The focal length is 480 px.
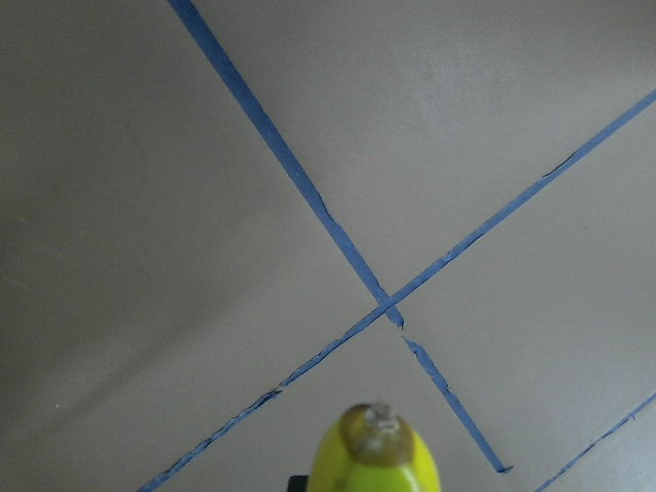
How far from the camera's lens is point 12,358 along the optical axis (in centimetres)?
28.9

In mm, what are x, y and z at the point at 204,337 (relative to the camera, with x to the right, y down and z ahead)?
(-86, 62, 331)

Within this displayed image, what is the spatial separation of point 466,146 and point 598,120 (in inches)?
4.81

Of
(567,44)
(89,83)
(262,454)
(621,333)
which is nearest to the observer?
(89,83)

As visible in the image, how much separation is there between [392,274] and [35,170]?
24.2 centimetres

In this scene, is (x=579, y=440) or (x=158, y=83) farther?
(x=579, y=440)

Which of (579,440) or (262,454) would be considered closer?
(262,454)

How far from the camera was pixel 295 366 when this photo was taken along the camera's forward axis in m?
0.371

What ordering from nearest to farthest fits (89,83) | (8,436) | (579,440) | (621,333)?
(89,83)
(8,436)
(621,333)
(579,440)

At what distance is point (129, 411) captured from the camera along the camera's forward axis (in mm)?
334

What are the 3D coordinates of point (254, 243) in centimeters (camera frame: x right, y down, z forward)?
(-4.9, -0.4, 31.5)

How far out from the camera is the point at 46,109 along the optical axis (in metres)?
0.242

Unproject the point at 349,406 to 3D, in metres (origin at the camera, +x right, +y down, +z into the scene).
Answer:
(0.018, 0.135, 0.408)

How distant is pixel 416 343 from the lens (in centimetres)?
40.7

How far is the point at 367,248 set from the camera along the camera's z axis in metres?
0.349

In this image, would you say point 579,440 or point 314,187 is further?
point 579,440

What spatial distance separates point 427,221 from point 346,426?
9.20 inches

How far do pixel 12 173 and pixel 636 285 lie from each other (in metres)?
0.541

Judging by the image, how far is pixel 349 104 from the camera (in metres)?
0.299

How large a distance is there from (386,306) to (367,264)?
0.147 ft

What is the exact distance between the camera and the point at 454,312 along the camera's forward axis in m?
0.408

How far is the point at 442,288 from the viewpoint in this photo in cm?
39.1

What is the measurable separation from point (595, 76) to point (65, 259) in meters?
0.388
